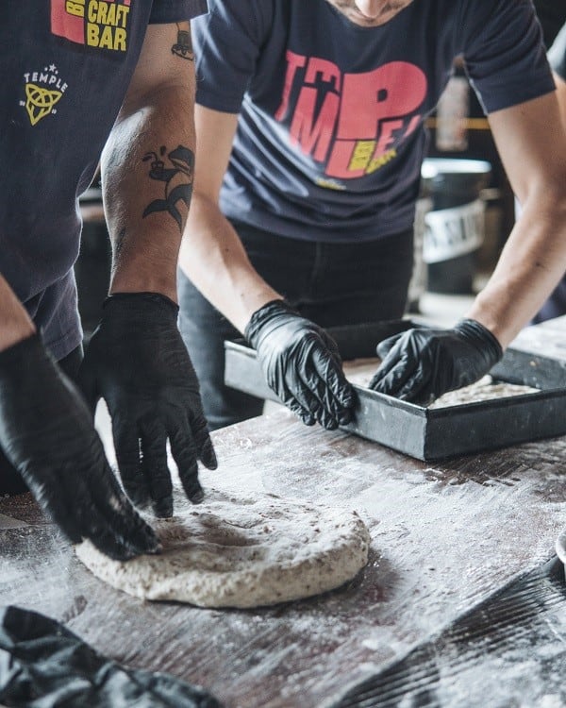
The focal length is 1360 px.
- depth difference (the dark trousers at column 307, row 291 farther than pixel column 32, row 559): 0.75 m.
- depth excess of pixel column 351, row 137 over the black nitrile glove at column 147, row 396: 0.54 m.
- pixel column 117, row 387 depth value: 1.38 m.
